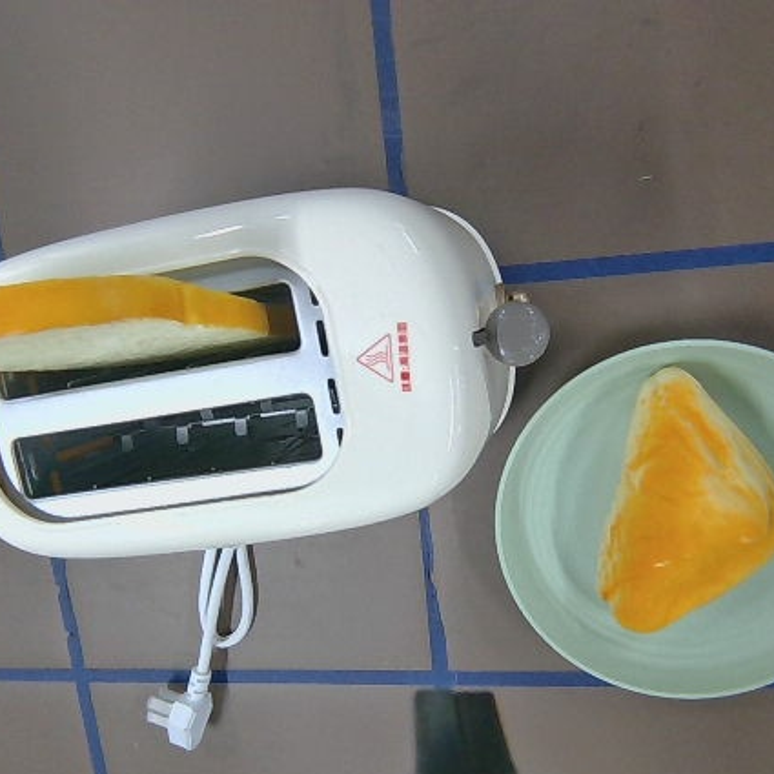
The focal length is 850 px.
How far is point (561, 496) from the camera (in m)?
0.471
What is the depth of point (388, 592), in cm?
51.0
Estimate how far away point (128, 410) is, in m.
0.332
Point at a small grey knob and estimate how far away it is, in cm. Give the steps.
Location: (516, 336)
Edge pixels: (491, 315), (542, 353)
Apparent size = sqrt((542 - 491)^2 + (353 - 315)^2) = 64 px
Physical size ≈ 2.4 cm
Depth = focal length * physical size / apparent size = 850 * 2.4 / 64 = 31.9 cm
